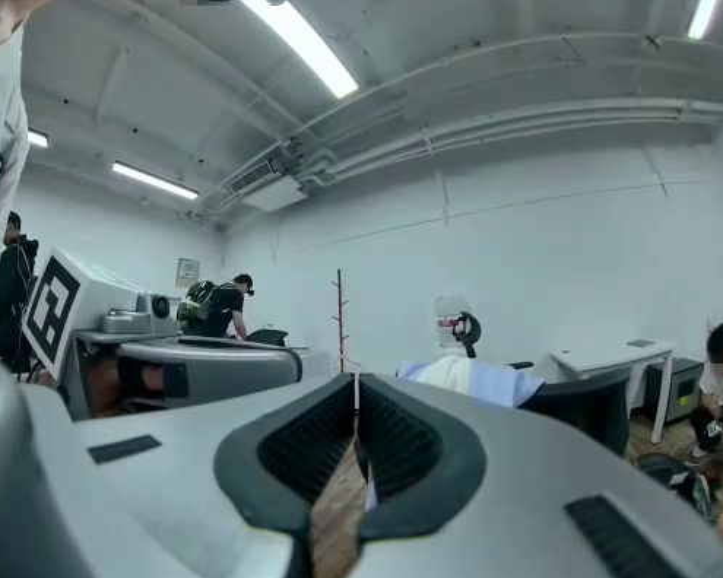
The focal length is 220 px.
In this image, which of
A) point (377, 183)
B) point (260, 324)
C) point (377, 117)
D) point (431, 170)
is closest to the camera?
point (377, 117)

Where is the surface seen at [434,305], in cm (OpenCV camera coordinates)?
(70.9, 17.1, 208.8)

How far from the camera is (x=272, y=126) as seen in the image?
6.732ft

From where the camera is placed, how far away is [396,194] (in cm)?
237.0

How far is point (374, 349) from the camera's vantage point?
2.360m

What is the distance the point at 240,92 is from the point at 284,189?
4.167ft

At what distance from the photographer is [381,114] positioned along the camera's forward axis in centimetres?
187.9

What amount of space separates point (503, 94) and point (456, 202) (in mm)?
1441

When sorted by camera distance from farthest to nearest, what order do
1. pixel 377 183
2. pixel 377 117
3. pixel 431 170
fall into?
1. pixel 377 183
2. pixel 431 170
3. pixel 377 117

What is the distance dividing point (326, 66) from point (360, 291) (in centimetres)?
211.4

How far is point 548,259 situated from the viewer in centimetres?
159.5

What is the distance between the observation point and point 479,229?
6.274 ft

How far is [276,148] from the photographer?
242.3cm

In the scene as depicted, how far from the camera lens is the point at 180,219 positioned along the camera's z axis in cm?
326.1

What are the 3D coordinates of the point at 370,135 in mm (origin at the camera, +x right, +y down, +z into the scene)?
(109, -1878, 2303)

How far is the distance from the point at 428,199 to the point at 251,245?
311.1cm

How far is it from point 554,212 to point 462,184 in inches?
37.22

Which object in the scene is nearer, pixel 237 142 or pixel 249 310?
pixel 237 142

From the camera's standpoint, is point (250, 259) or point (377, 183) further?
point (250, 259)

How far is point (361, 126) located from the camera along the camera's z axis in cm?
196.3

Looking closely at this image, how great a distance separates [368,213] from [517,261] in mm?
1692

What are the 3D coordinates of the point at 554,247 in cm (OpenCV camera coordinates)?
(172.2, -33.1, 156.8)

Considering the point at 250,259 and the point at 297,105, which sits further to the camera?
the point at 250,259
